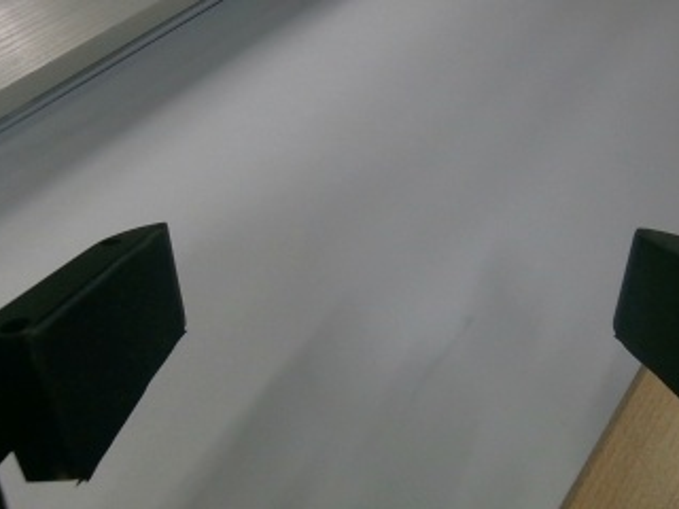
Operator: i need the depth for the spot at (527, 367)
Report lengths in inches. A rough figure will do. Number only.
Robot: 5
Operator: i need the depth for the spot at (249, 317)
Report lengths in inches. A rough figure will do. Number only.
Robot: 6
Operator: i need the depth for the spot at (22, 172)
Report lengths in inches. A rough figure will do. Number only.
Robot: 7
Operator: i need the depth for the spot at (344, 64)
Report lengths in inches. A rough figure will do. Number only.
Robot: 8
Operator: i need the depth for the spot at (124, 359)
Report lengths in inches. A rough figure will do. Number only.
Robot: 3
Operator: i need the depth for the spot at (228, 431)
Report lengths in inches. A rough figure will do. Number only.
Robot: 5
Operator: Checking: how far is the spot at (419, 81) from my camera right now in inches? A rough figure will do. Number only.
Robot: 8
